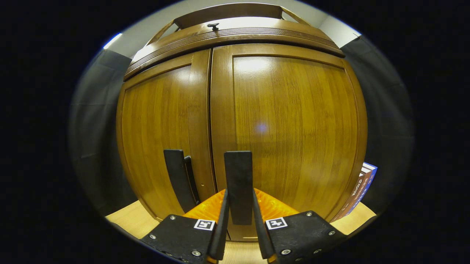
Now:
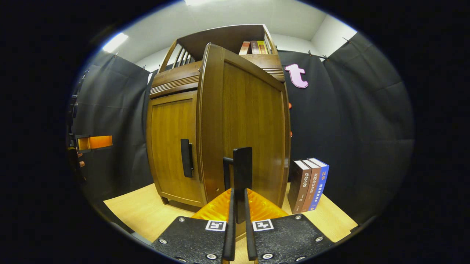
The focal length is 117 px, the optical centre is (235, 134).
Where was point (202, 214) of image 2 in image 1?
on the gripper
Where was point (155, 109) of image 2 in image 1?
[127, 94]
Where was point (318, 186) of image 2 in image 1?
[363, 191]
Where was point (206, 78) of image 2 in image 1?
moved
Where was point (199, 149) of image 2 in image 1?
moved
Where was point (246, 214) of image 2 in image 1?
on the gripper
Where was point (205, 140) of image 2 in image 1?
moved
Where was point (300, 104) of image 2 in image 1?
hidden
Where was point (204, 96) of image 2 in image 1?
moved
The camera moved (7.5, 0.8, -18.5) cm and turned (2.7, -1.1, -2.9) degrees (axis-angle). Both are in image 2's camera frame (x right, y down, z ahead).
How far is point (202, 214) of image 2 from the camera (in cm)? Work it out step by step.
Same point in image 1: it moves with the camera, so can't triangulate
Depth by eye ≈ 7.8 cm
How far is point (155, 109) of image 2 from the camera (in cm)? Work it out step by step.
Same point in image 1: (127, 94)
Lens distortion: too large to triangulate
Depth by eye ≈ 34.1 cm
